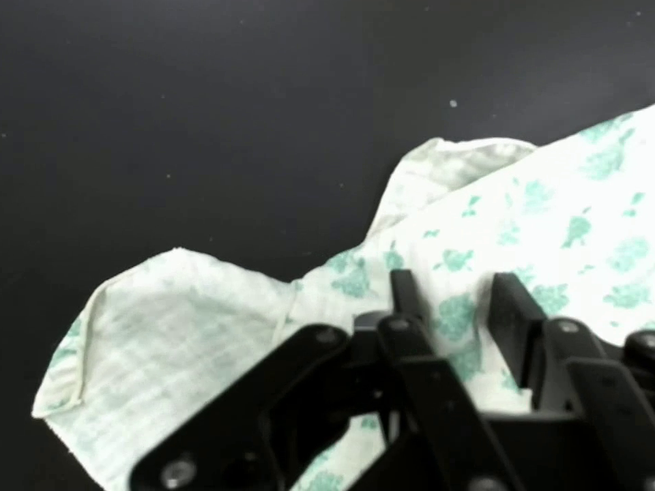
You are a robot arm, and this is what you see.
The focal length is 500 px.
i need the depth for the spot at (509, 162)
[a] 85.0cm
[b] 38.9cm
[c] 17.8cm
[c] 17.8cm
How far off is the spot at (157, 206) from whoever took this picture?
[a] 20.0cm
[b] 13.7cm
[a] 20.0cm
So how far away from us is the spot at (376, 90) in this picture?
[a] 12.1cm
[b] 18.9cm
[b] 18.9cm
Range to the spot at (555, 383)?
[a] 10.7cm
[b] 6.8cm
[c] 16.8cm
[a] 10.7cm
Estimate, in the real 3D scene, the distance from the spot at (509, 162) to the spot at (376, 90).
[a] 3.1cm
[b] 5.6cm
[b] 5.6cm
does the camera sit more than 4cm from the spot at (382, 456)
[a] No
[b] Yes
[b] Yes
